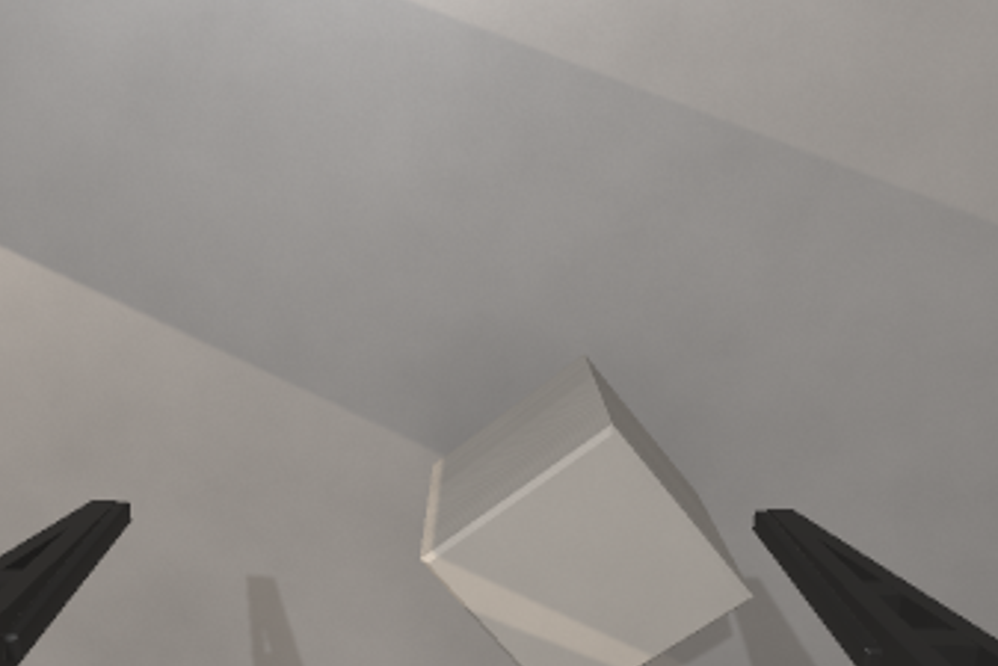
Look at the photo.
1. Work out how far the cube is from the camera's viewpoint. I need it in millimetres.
152
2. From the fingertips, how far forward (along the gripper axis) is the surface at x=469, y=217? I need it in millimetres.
52
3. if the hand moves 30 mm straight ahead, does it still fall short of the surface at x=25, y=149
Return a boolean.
true
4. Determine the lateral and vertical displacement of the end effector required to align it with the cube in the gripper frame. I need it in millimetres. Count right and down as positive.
25, 8
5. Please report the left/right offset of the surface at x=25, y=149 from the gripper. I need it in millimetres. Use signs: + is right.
-94
